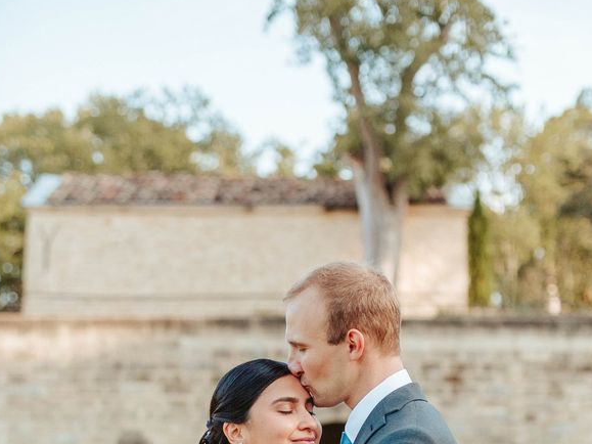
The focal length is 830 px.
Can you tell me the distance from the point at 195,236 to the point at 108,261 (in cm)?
219

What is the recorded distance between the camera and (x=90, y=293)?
20.2 meters

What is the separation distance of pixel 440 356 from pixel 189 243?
9.06 m

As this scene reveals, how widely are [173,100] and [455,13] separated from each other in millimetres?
19308

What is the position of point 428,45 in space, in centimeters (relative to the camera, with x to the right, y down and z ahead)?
(296, -393, 1858)

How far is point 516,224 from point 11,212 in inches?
750

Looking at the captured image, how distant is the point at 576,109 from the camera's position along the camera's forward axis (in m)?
33.3

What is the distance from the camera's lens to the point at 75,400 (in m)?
12.5

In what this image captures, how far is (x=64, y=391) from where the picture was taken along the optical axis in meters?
12.5

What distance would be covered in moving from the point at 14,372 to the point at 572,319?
8520 millimetres

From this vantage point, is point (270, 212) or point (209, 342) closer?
point (209, 342)

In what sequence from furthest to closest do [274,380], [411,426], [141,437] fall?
1. [141,437]
2. [274,380]
3. [411,426]

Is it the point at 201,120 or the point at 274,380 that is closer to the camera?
the point at 274,380

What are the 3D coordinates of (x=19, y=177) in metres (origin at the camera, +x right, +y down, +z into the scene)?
(-10.33, -1.66, 31.22)

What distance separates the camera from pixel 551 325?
41.7 feet

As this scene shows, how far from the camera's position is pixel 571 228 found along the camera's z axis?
3450 cm

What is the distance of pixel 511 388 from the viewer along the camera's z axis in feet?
41.3

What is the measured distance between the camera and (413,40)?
61.6 feet

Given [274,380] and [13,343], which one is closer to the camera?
[274,380]

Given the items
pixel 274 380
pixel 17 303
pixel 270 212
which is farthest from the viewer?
pixel 17 303

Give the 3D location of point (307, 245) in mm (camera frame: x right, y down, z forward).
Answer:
(273, 558, 20181)

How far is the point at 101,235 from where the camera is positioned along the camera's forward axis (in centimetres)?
2010

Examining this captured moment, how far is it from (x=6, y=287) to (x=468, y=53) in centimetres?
1892
